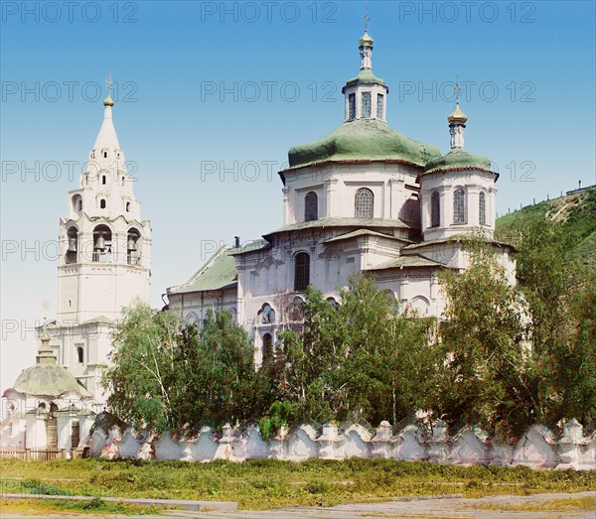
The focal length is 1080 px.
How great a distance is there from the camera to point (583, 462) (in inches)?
1032

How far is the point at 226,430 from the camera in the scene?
33.1 m

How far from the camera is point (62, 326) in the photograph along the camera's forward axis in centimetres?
6272

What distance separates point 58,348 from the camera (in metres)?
62.8

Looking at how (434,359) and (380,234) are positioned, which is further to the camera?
(380,234)

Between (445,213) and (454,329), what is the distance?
13882 millimetres

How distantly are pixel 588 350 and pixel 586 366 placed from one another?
48 centimetres

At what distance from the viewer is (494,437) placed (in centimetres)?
2819

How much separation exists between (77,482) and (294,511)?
888cm

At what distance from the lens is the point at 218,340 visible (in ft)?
115

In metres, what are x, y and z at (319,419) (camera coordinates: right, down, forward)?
(0.63, 4.74, 31.98)

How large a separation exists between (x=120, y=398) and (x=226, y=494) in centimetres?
1686

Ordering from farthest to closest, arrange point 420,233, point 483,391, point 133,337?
1. point 420,233
2. point 133,337
3. point 483,391

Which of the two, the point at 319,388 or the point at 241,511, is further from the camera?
the point at 319,388

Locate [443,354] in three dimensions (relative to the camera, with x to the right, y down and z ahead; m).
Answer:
(4.24, 2.78, 31.45)

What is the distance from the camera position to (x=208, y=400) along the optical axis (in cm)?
3491

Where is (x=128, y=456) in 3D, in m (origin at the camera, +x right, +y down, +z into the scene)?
(-5.59, 6.52, 35.62)

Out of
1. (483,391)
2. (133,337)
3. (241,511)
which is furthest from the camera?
(133,337)

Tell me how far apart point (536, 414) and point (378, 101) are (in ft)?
78.1

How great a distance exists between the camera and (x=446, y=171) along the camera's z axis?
43906mm

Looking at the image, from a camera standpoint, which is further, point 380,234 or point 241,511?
point 380,234

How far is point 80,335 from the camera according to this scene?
6209 centimetres

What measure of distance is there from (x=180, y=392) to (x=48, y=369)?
12288 millimetres
